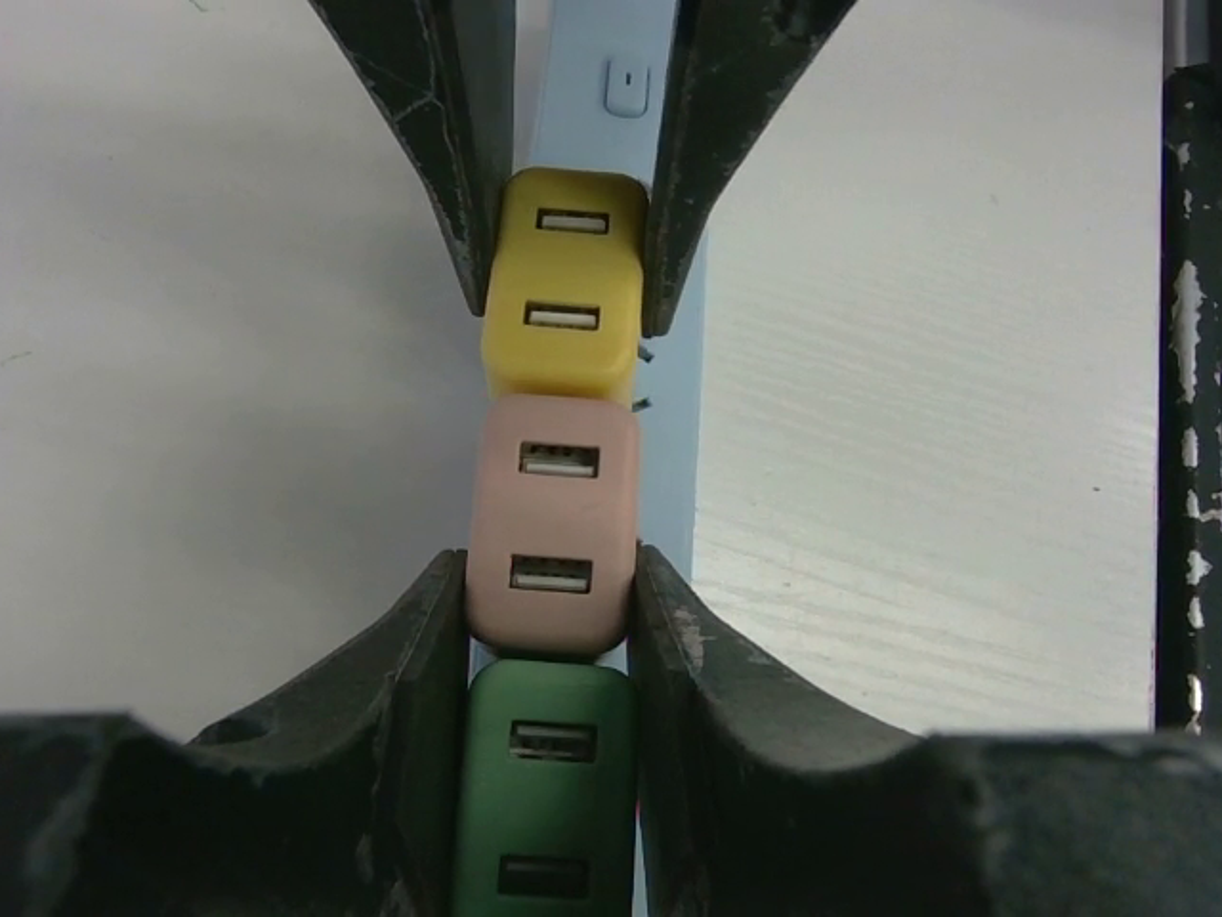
object length the yellow plug: 39 mm
the yellow plug span across: 24 mm
nearer of the yellow plug and the light blue power strip @ x=596, y=134: The yellow plug
